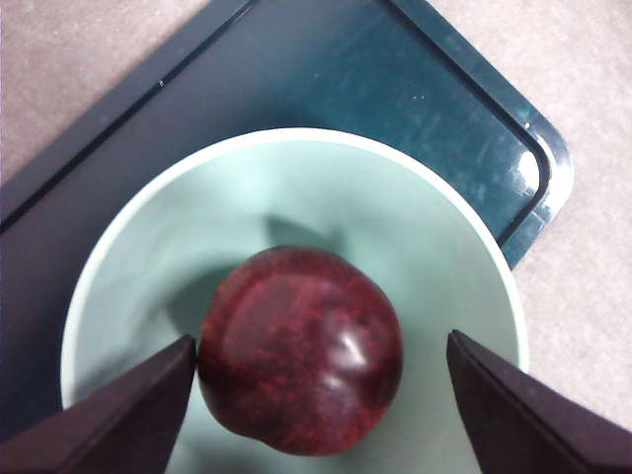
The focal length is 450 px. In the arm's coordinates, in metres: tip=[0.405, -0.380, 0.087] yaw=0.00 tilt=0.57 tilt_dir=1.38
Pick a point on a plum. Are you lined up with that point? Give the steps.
Plum: pixel (321, 339)
Going straight down, the gripper lands at: (327, 345)
Offset right in the picture ≈ -0.003 m
Offset up in the picture ≈ 0.002 m
Picture right, in the arm's axes = (cos(yaw), sin(yaw)) = (cos(0.00), sin(0.00)) = (1.000, 0.000)
Picture up, in the arm's axes = (-sin(yaw), cos(yaw)) = (0.000, 1.000)
Move = offset right * picture right + offset up * picture up = -0.003 * (1.000, 0.000) + 0.002 * (0.000, 1.000) = (-0.003, 0.002) m
Goal = tip + move = (0.405, -0.380) + (-0.003, 0.002) = (0.402, -0.378) m
Distance to move = sqrt((-0.003)^2 + 0.002^2) = 0.004 m
Lined up (within 0.02 m)? 0.004 < 0.02, so yes
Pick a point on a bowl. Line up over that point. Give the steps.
Bowl: pixel (444, 227)
Going straight down, the gripper lands at: (327, 345)
Offset right in the picture ≈ 0.037 m
Offset up in the picture ≈ 0.034 m
Picture right, in the arm's axes = (cos(yaw), sin(yaw)) = (cos(0.00), sin(0.00)) = (1.000, 0.000)
Picture up, in the arm's axes = (-sin(yaw), cos(yaw)) = (0.000, 1.000)
Move = offset right * picture right + offset up * picture up = 0.037 * (1.000, 0.000) + 0.034 * (0.000, 1.000) = (0.037, 0.034) m
Goal = tip + move = (0.405, -0.380) + (0.037, 0.034) = (0.442, -0.346) m
Distance to move = sqrt(0.037^2 + 0.034^2) = 0.050 m
Lined up before moving (within 0.02 m)? 0.050 >= 0.02, so no
